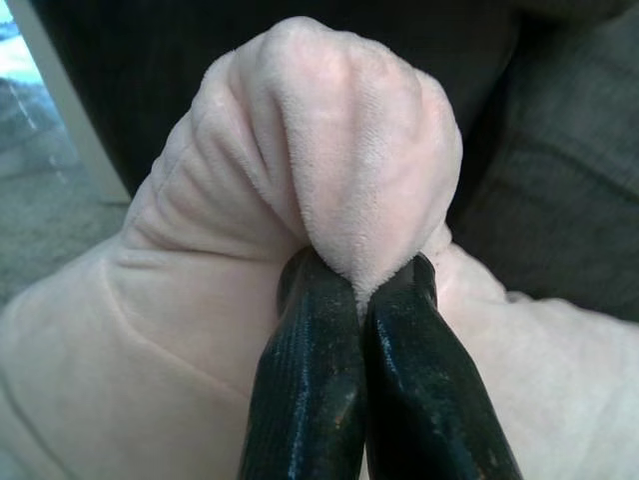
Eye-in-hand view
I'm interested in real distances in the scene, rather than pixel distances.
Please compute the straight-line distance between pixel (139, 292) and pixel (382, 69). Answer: approx. 94 millimeters
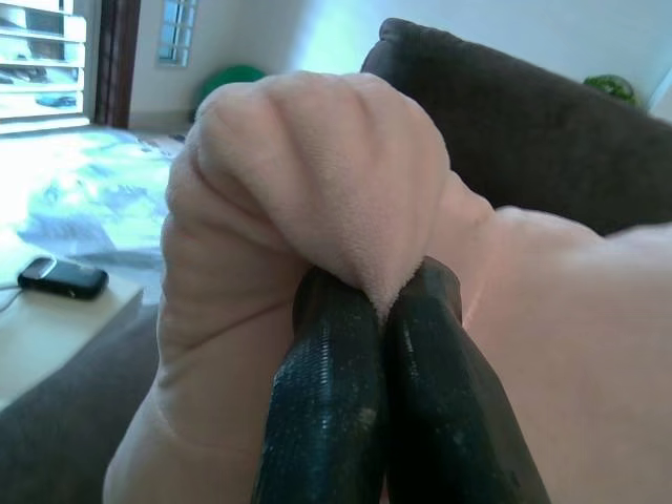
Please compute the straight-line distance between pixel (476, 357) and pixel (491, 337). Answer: approx. 47 millimeters
